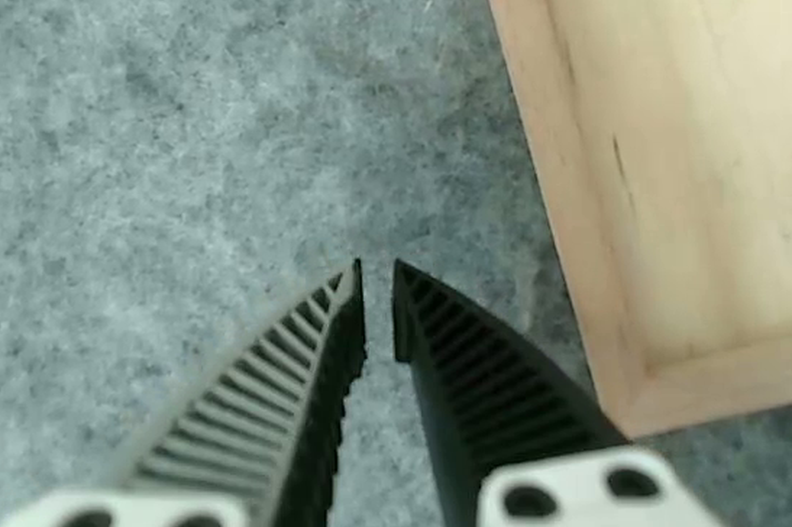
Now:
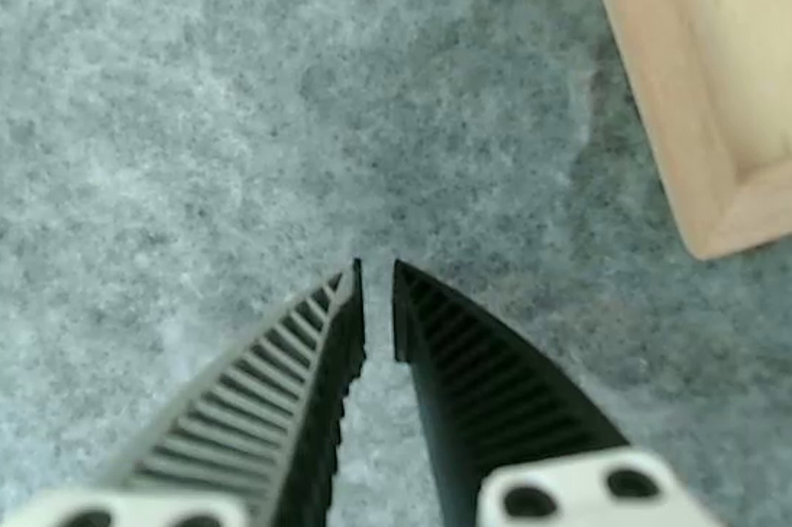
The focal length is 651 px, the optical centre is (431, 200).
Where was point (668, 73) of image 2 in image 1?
[593, 279]
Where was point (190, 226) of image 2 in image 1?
[184, 363]
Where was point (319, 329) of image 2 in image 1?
on the gripper
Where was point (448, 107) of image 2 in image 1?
hidden
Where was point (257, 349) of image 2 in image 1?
on the gripper
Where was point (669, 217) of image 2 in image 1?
[595, 398]
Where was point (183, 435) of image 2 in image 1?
on the gripper
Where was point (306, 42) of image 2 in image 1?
[305, 219]
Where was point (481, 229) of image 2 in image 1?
hidden
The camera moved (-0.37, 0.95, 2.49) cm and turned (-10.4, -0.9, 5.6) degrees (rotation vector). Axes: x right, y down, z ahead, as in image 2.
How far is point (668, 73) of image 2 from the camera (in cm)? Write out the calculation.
Same point in image 1: (593, 279)
Lens distortion: small
Without the rotation = (593, 279) rotated by (10.4, 0.9, -5.6) degrees = (605, 144)
Disparity in y = 144 - 73 = 71 px
Pixels from centre = 144 - 200 = -56 px
Depth = (focal length * move down - pixels from centre * move ahead) / disparity = (651 * 0.95 - (-56) * 2.49) / 71 = (618.45 - (-139.44)) / 71 = 757.89 / 71 = 10.7 cm
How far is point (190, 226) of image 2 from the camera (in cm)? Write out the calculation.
Same point in image 1: (184, 363)
Lens distortion: small
Without the rotation = (184, 363) rotated by (10.4, 0.9, -5.6) degrees = (214, 263)
Disparity in y = 263 - 226 = 37 px
Pixels from centre = 263 - 200 = 63 px
Depth = (focal length * move down - pixels from centre * move ahead) / disparity = (651 * 0.95 - 63 * 2.49) / 37 = (618.45 - 156.87) / 37 = 461.58 / 37 = 12.5 cm
